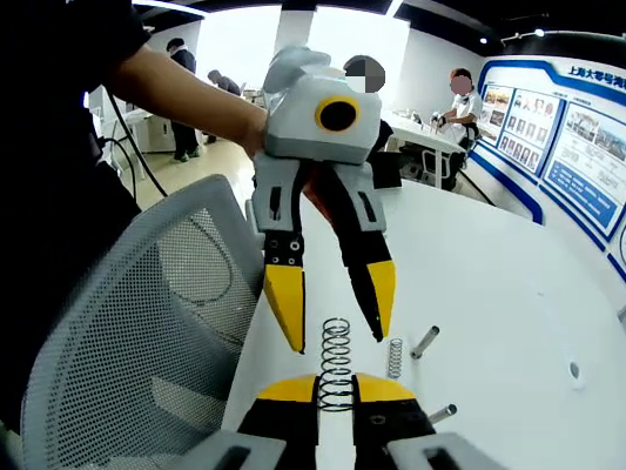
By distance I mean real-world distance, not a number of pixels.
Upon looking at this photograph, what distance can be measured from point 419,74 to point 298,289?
4.725 metres

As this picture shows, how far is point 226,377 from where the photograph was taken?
0.934 feet

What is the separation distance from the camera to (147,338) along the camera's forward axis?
0.199m

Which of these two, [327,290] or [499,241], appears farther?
[499,241]

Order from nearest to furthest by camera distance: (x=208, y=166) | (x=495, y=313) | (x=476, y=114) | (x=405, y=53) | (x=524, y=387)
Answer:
(x=524, y=387), (x=495, y=313), (x=476, y=114), (x=208, y=166), (x=405, y=53)

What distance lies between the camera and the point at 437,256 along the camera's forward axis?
450 millimetres

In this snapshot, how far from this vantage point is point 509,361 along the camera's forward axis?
25.3cm

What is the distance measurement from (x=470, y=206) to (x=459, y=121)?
6.519 feet

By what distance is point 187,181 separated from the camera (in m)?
2.395

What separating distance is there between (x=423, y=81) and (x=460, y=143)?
224.9 cm

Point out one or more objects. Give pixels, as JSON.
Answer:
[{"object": "grey mesh chair", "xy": [134, 333]}]

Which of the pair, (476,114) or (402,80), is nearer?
(476,114)

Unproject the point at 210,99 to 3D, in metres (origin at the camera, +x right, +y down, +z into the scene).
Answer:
(-0.111, -0.146, 0.220)

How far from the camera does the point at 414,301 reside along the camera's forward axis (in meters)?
0.348

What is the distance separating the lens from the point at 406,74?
345.2 centimetres

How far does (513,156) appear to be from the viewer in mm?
2383

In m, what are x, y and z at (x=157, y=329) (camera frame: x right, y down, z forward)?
(-0.170, 0.095, 0.215)

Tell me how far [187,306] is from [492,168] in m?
4.003
